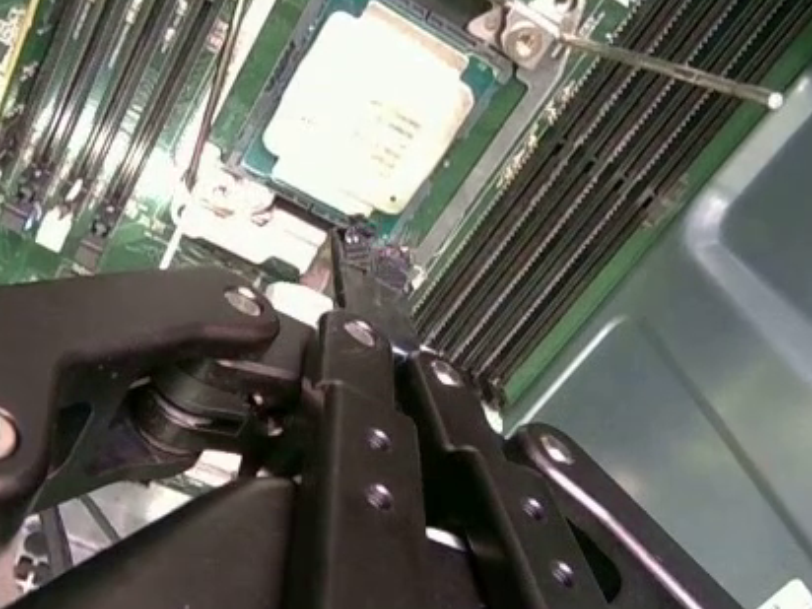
[request] I want to know how far the cpu at pixel column 379, row 107 is from the camera. Measure in cm. Digits only.
[reply] 19.2
[request] Could you estimate how far the thin locking lever at pixel column 655, row 64 is from the camera? Measure in cm. Digits only.
[reply] 15.0
[request] What would you say the width of the cpu at pixel column 379, row 107 is? Measure in cm. Digits only.
[reply] 4.2
